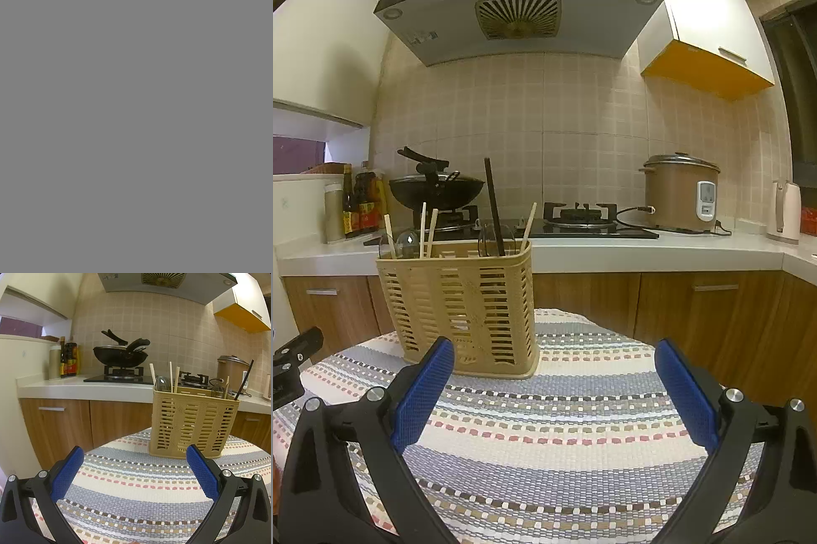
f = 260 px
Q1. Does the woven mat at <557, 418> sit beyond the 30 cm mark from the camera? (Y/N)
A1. N

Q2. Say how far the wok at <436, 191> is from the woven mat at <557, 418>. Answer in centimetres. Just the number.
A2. 61.0

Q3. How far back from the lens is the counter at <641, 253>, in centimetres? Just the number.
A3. 46.3

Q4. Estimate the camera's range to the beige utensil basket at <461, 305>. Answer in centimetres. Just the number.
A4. 25.5

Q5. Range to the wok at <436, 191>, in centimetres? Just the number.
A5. 61.6

